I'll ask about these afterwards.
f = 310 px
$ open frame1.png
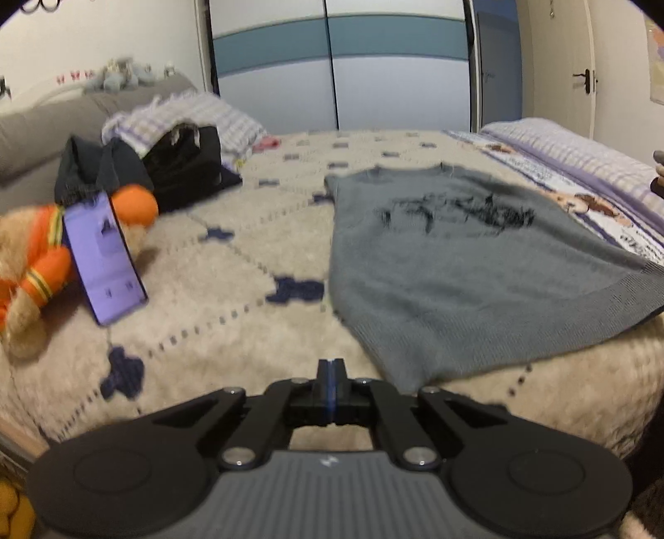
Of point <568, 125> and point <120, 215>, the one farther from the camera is point <568, 125>.
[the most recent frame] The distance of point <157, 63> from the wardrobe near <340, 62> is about 1060 mm.
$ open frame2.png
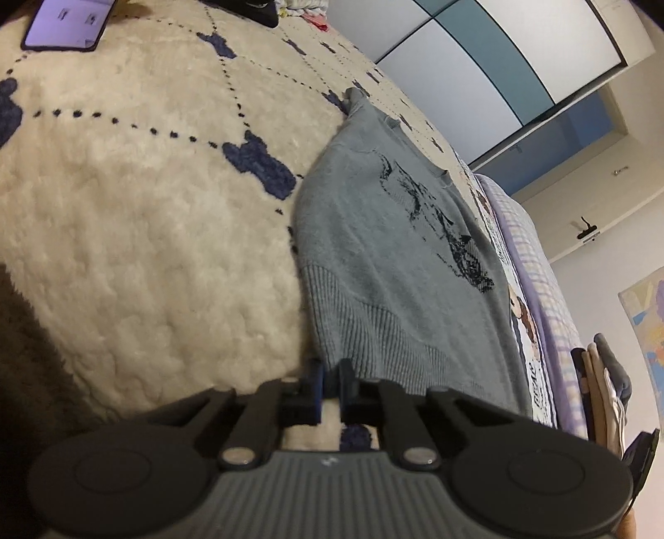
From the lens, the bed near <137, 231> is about 120 mm away.
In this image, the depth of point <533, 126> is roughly 1434 mm.
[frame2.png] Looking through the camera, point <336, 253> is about 198 mm away.
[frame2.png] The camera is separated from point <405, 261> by 267 mm.
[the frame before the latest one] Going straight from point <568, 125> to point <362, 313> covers 2467 mm.
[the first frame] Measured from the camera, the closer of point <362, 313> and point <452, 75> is point <362, 313>.
